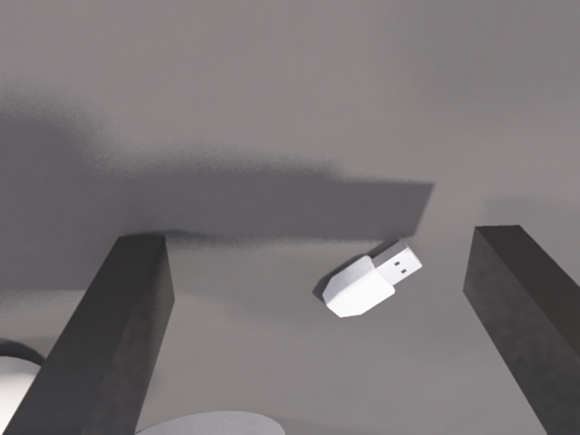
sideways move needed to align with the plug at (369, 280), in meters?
Right: 0.017 meters

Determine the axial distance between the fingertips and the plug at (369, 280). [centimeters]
Around 1.2 centimeters

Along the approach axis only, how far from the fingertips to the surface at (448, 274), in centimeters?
Around 3.2 centimeters

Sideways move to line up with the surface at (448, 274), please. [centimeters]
Right: 5.1 centimeters

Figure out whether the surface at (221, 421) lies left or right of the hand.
Left

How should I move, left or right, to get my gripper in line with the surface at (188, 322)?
Left

